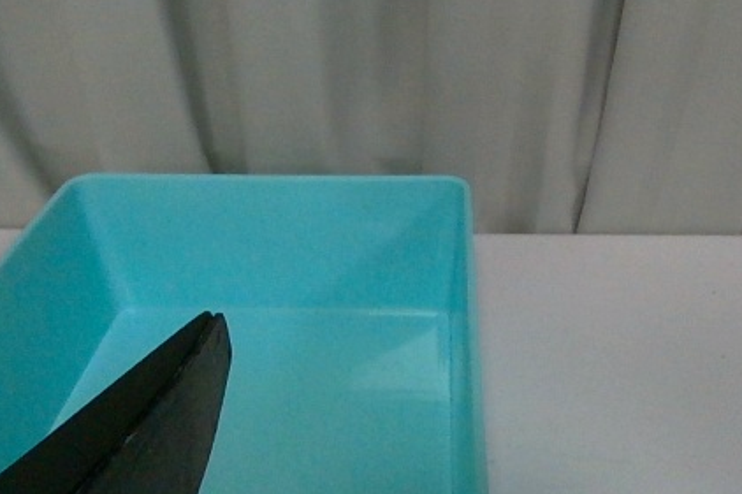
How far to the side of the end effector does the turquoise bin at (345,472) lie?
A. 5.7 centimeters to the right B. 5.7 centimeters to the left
B
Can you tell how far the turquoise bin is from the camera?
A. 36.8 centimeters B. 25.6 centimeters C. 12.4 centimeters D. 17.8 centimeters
A
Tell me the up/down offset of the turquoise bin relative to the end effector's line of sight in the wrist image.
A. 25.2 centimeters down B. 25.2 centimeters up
A
